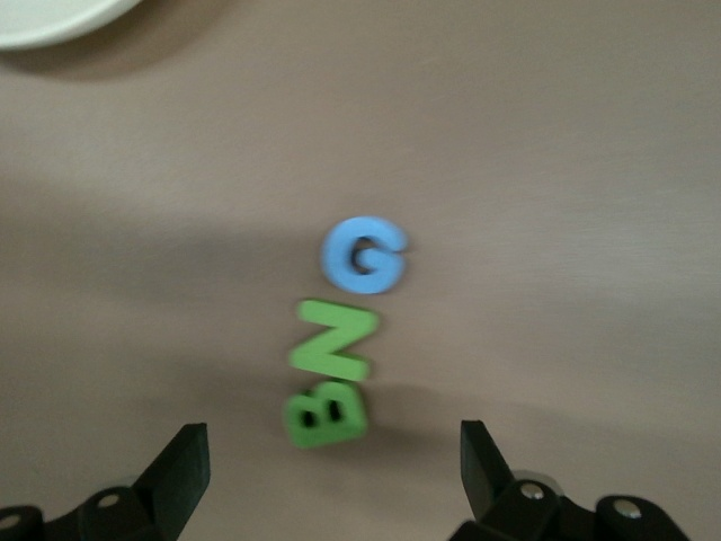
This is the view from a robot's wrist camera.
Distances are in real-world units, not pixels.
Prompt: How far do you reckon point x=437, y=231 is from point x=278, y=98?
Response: Approximately 8.8 centimetres.

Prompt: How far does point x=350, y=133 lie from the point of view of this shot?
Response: Approximately 18.3 centimetres.

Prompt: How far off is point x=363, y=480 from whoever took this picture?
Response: I'd estimate 18.7 centimetres.

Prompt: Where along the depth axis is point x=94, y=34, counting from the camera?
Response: Depth: 19.1 centimetres.

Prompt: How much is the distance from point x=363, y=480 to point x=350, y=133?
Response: I'd say 14.8 centimetres.

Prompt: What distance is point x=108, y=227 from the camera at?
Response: Maybe 19.4 centimetres.

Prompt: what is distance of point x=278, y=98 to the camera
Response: It's 18.5 centimetres away.

